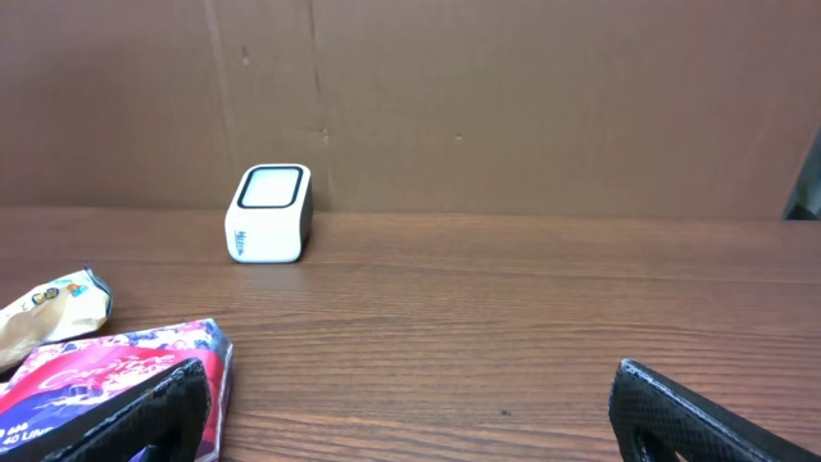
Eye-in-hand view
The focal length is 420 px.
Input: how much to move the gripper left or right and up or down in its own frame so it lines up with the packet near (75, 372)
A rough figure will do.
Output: It's 22 cm left and 13 cm down in the gripper's frame.
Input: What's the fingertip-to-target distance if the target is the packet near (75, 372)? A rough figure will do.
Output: About 28 cm from the packet near (75, 372).
